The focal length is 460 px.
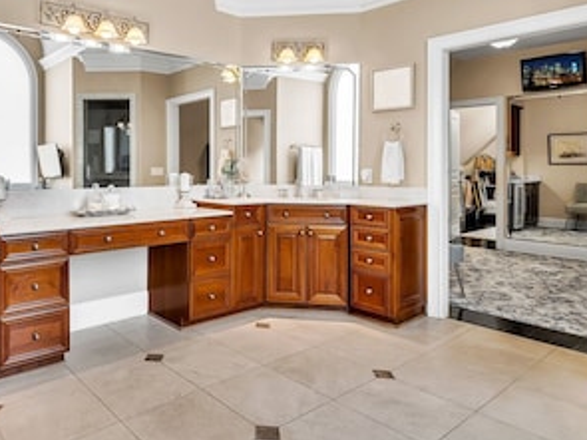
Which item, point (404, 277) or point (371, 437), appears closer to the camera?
point (371, 437)

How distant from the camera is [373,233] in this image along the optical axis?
12.3ft

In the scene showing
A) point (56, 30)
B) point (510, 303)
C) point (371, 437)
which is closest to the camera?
point (371, 437)

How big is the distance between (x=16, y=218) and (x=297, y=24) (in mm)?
2914

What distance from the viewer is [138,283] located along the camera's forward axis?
356cm

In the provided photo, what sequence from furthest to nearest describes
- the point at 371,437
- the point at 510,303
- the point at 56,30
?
1. the point at 510,303
2. the point at 56,30
3. the point at 371,437

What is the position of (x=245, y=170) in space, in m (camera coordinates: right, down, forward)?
(-0.48, -0.47, 4.15)

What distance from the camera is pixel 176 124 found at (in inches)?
142

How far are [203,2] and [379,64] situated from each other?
1604 mm

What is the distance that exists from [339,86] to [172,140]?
1613 millimetres

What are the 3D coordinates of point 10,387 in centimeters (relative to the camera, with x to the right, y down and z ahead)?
(-155, 90, 234)

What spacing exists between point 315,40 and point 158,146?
1763 millimetres

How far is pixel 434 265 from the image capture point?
403cm

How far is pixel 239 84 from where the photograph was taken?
4047 mm

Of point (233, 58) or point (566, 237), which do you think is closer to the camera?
point (233, 58)

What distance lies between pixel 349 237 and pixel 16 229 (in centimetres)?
246

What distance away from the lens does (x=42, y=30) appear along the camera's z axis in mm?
2679

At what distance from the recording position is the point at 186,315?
3357 millimetres

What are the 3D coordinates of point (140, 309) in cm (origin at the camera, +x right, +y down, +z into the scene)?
(-125, 70, 358)

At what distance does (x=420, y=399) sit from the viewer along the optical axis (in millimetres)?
2698

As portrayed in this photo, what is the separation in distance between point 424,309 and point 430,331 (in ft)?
1.19

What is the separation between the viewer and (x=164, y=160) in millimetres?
3552

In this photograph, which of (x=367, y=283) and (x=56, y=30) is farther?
(x=367, y=283)
